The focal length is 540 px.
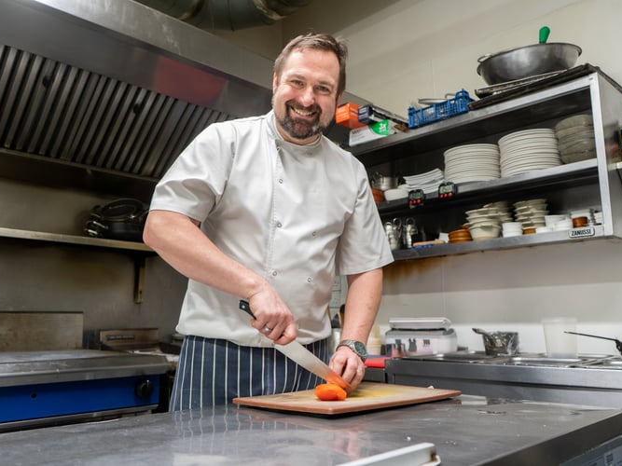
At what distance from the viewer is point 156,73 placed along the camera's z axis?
93.6 inches

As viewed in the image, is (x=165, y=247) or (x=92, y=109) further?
(x=92, y=109)

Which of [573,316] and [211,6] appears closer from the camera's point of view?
[573,316]

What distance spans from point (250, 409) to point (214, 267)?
0.31m

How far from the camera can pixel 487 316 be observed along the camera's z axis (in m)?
2.66

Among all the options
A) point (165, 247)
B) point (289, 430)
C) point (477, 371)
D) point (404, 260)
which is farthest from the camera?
point (404, 260)

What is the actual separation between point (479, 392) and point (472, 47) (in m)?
1.86

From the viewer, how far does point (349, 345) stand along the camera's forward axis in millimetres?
1380

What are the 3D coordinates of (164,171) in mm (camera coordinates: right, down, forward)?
(-841, -351, 3100)

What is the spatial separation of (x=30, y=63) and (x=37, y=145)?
432mm

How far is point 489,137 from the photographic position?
107 inches

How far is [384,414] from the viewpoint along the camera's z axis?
3.44ft

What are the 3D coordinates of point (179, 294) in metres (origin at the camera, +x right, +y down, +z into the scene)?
(-0.81, 0.38, 3.33)

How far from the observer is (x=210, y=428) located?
900mm

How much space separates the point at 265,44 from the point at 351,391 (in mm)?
3484

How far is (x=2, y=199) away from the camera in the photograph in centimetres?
269

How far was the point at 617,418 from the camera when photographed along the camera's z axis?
1.03m

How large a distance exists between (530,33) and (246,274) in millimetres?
2239

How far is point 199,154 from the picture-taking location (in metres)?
1.34

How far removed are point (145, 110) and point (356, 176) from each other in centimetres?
153

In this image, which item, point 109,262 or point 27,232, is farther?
point 109,262

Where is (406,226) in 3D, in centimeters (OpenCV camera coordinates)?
(49, -4, 277)

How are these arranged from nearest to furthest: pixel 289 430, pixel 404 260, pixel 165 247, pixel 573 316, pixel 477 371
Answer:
pixel 289 430 → pixel 165 247 → pixel 477 371 → pixel 573 316 → pixel 404 260
